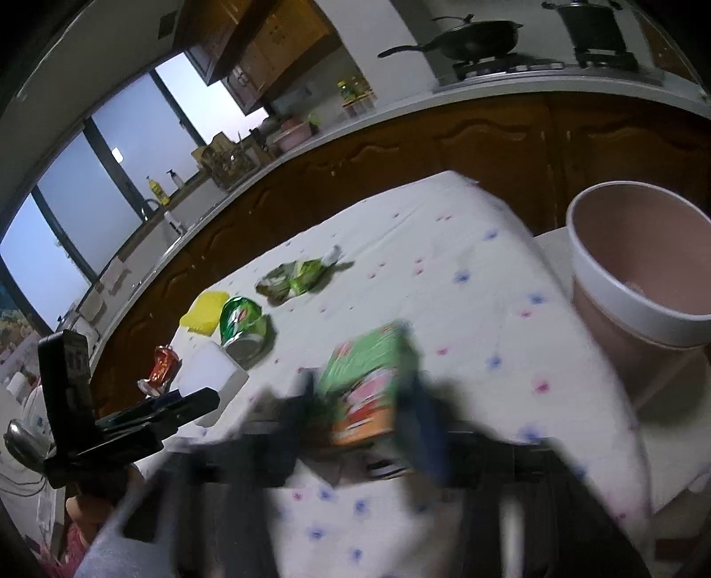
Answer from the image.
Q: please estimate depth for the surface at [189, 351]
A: About 16.6 inches.
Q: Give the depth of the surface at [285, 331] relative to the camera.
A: About 12.3 inches.
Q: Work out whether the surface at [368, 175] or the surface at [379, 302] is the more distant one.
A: That would be the surface at [368, 175].
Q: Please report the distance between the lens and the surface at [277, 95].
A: Depth: 60.8 inches.
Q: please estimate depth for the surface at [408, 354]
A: Close to 4.6 inches.
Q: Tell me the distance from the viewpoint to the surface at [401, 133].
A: It's about 29.9 inches away.
